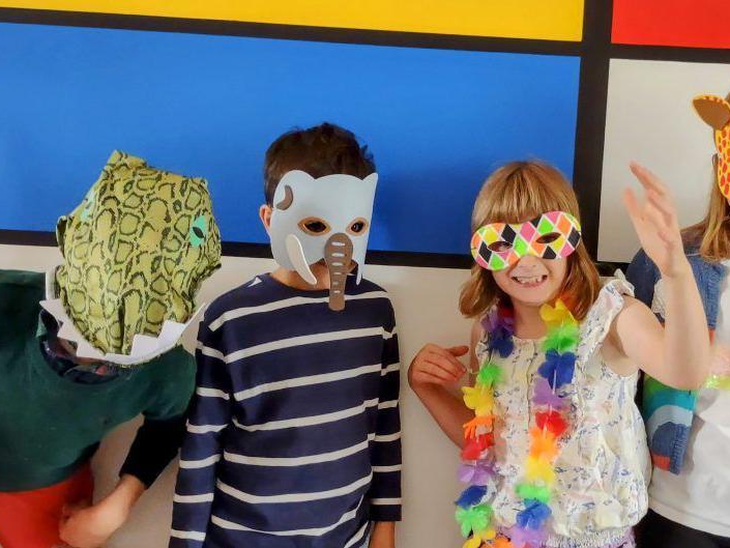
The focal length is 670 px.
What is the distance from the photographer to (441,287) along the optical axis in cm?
138

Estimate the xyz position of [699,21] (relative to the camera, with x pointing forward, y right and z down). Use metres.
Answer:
(1.31, 0.68, -0.51)

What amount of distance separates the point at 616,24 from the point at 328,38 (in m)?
0.58

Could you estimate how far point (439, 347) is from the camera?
1315 millimetres

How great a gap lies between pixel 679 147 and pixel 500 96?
387 millimetres

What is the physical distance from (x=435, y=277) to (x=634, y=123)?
1.69 feet

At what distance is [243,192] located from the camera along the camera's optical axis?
4.51ft

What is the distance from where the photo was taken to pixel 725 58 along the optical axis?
1310 millimetres

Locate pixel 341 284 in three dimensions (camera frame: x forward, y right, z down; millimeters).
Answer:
(1175, -41, 18)

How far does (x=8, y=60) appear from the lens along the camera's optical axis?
1383 millimetres

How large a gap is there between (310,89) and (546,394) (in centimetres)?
75

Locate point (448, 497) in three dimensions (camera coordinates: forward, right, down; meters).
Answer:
(1.41, 0.18, 0.48)

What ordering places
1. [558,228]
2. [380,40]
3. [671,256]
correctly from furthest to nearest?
1. [380,40]
2. [558,228]
3. [671,256]

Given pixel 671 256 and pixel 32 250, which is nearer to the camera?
pixel 671 256

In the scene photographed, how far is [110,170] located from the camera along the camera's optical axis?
1.00 metres

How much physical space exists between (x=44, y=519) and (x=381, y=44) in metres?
1.10

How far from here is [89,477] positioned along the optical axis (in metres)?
1.37

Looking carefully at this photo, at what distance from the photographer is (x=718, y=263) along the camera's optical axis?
1192 mm

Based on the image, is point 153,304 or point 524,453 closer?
point 153,304

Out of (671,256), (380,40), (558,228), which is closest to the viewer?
(671,256)

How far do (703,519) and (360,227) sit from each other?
823mm

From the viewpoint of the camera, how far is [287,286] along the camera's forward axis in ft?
4.12

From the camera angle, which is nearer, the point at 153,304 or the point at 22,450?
the point at 153,304
